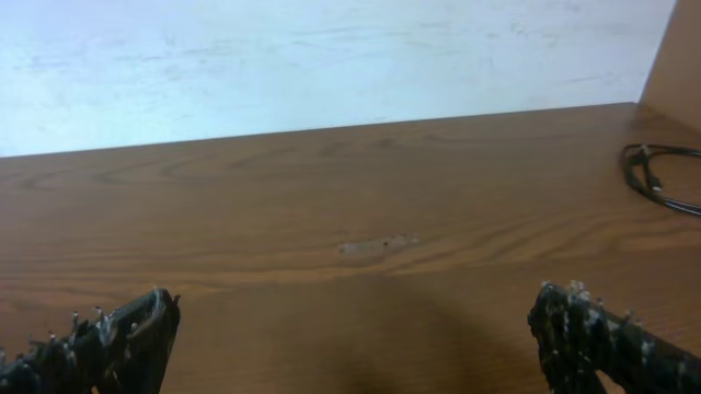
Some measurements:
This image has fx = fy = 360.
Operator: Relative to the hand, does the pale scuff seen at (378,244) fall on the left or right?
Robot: right
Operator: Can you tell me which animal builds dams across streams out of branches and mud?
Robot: Beavers build dams across streams using branches and mud.
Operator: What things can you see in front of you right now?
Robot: I can see a brown wood-grain surface with a pale mark on it, a black cable, a whitish wall and my two dark gripper fingers.
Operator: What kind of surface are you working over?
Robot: I'm over a brown surface with a wood-grain pattern.
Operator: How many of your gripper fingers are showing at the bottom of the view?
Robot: Two fingers.
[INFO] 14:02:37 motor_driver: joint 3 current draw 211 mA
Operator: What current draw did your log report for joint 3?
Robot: The log reported a current draw of 211 mA for joint 3.
